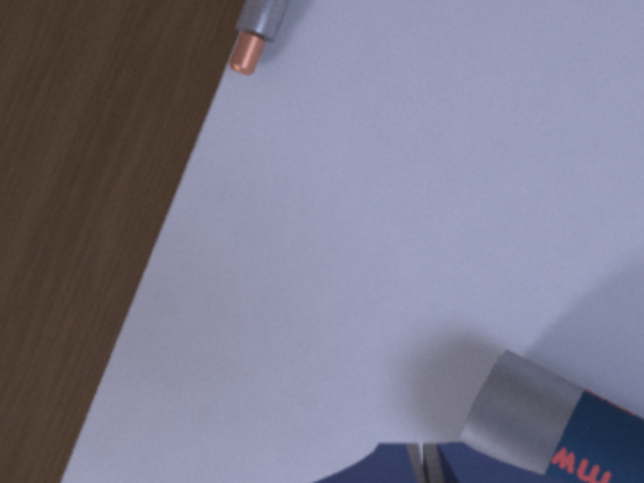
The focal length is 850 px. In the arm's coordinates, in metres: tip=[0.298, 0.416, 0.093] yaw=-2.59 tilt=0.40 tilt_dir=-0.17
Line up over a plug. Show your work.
Plug: pixel (266, 2)
Where the gripper would land: (487, 436)
Offset right in the image ≈ -0.073 m
Offset up in the image ≈ 0.134 m
Image right, in the arm's axes = (cos(yaw), sin(yaw)) = (cos(-2.59), sin(-2.59)) = (-0.852, -0.524)
Image up, in the arm's axes = (-sin(yaw), cos(yaw)) = (0.524, -0.852)
Move = offset right · image right + offset up · image up = -0.073 · (-0.852, -0.524) + 0.134 · (0.524, -0.852) = (0.132, -0.076) m
New position = tip + move = (0.298, 0.416) + (0.132, -0.076) = (0.430, 0.340) m
Distance to move = √(0.132² + (-0.076)²) = 0.152 m
Lined up before the move (within 0.02 m)? 0.152 ≥ 0.02, so no
